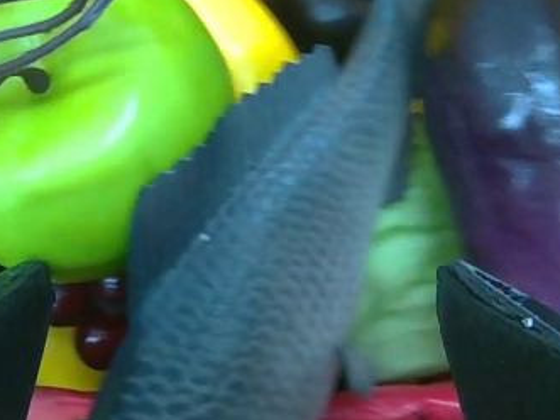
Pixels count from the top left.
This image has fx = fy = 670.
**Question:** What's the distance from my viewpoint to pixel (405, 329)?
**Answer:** Roughly 19.0 centimetres from the viewpoint.

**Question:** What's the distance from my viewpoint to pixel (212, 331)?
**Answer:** Roughly 14.2 centimetres from the viewpoint.

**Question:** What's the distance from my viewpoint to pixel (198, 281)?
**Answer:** Roughly 14.3 centimetres from the viewpoint.

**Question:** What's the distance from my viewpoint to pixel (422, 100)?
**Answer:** Roughly 17.7 centimetres from the viewpoint.

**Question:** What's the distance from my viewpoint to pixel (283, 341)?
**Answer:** Roughly 15.0 centimetres from the viewpoint.

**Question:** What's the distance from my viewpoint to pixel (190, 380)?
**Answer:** Roughly 14.0 centimetres from the viewpoint.

